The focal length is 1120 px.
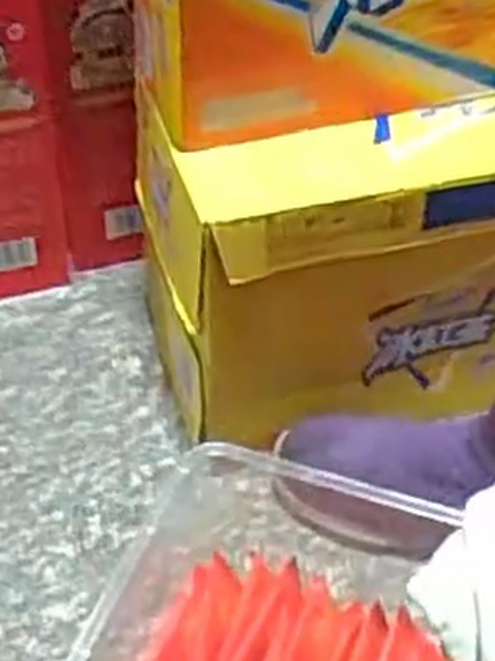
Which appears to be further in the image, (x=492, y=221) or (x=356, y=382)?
(x=356, y=382)

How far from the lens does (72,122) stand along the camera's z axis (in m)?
0.904

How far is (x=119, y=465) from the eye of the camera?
2.719ft

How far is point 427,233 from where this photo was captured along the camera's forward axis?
72.6 cm

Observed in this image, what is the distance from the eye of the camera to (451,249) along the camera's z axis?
29.19 inches

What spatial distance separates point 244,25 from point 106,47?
0.735 feet

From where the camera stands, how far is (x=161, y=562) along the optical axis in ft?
2.478

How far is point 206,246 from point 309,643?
242 mm

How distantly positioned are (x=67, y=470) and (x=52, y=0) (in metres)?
0.349

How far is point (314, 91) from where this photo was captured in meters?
0.724

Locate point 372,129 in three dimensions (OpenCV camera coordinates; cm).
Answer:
(8.3, -13.4, 75.1)

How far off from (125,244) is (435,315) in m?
0.326

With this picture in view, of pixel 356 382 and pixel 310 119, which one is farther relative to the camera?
pixel 356 382

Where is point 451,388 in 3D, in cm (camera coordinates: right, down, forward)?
(15.0, 4.3, 83.3)

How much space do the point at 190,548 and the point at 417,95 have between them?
0.343m

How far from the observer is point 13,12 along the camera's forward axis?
819mm

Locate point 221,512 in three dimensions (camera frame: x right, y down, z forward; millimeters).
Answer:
(-19, 129, 791)

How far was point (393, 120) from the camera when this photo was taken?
2.490 ft

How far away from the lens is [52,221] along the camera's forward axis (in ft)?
3.137

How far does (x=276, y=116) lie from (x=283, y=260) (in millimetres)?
97
